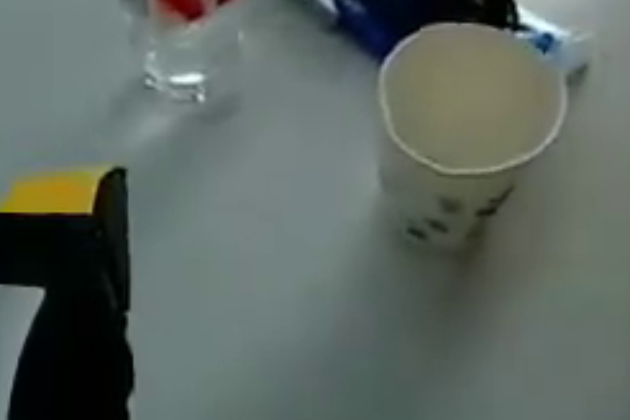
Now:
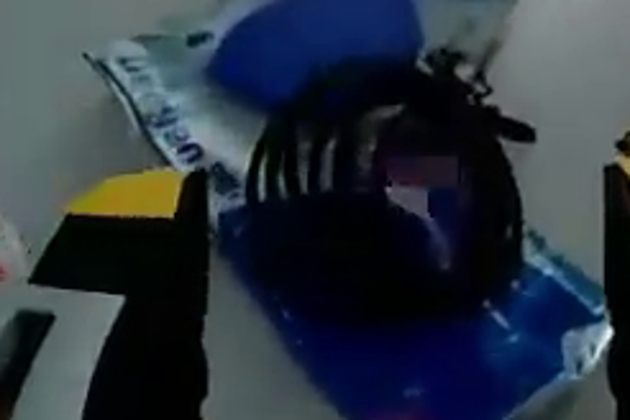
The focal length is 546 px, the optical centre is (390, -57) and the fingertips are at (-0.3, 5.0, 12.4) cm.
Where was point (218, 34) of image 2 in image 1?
out of view
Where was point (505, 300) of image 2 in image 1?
[519, 31]
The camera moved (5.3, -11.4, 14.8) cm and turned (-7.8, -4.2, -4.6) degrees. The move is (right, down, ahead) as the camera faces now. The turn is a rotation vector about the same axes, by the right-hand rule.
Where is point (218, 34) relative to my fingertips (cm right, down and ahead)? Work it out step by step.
In image 1: out of view, so can't triangulate
Depth ≈ 24.7 cm
Right of the camera ≈ -8.1 cm
Down from the camera ≈ 4.3 cm
From the fingertips = (right, down, depth) - fingertips = (-8.1, 4.3, 24.7) - (-0.3, 5.0, 12.4) = (-7.8, -0.7, 12.3) cm
Would the fingertips close on that exact spot? no
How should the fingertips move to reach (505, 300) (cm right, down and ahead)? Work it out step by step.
In image 1: (519, 31)
Lens distortion: too large to triangulate
Depth ≈ 16.9 cm
Right of the camera ≈ 4.3 cm
Down from the camera ≈ 13.4 cm
From the fingertips = (right, down, depth) - fingertips = (4.3, 13.4, 16.9) - (-0.3, 5.0, 12.4) = (4.6, 8.4, 4.5) cm
Would the fingertips close on that exact spot? no
